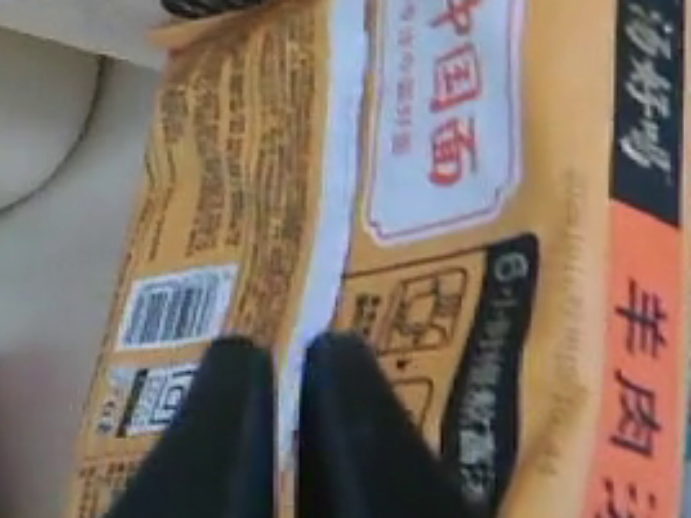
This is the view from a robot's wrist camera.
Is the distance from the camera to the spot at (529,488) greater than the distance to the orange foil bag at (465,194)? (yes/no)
no
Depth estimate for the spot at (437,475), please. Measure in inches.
3.7 inches
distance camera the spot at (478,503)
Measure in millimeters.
191 millimeters
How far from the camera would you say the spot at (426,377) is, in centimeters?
20.5 centimeters
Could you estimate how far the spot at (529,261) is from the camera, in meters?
0.202 meters
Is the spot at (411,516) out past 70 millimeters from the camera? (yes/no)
yes
